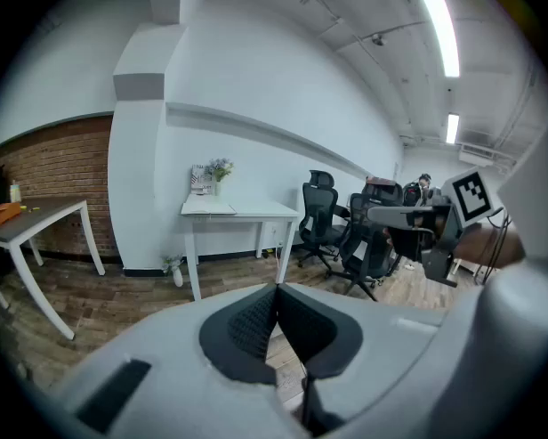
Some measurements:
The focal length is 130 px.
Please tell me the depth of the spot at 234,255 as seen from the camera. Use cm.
About 153.4 centimeters.

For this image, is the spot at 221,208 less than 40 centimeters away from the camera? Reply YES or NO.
NO.

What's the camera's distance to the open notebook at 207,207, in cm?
About 73.5 centimeters.

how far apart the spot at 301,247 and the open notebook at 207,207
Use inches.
About 62.4 inches.

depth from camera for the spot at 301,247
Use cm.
About 200.7 centimeters.

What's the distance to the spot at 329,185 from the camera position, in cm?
About 125.7 centimeters.

